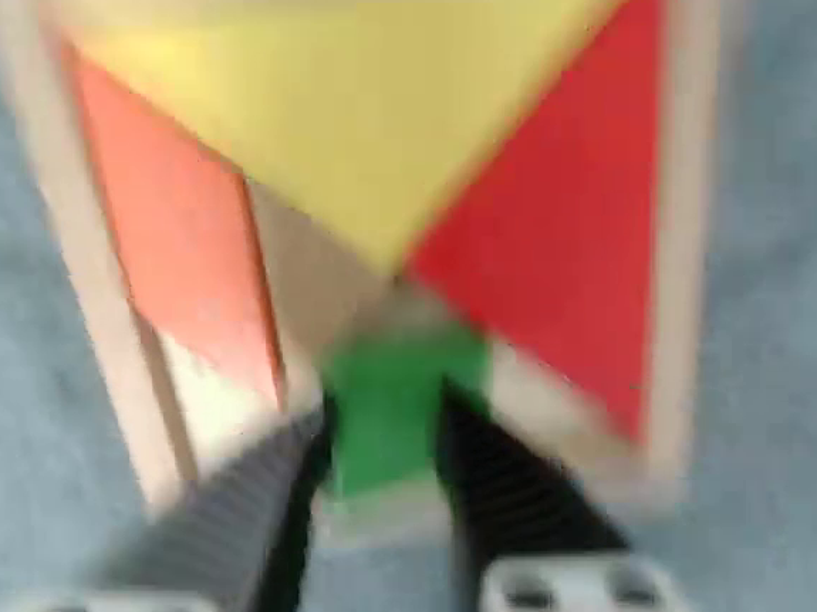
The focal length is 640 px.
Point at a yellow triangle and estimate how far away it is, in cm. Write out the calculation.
Pixel: (360, 107)
Opposite edges: (356, 2), (389, 271)
Span in pixels = sqrt((389 - 356)^2 + (271 - 2)^2) = 271 px
Real span: about 4.4 cm
Distance = focal length * real span / span in pixels = 640 * 4.4 / 271 = 10.4 cm
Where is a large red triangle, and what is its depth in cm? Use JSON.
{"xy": [539, 254], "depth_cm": 11.4}
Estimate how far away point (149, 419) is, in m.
0.14
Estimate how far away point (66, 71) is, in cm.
10.5
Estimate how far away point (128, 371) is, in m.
0.13
